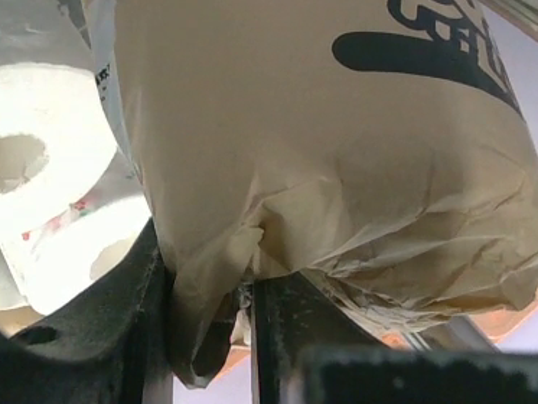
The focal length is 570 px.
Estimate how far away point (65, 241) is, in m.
0.293
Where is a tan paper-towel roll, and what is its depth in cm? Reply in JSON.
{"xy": [309, 103], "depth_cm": 10.4}
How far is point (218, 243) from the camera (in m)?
0.099
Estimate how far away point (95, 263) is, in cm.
32.6
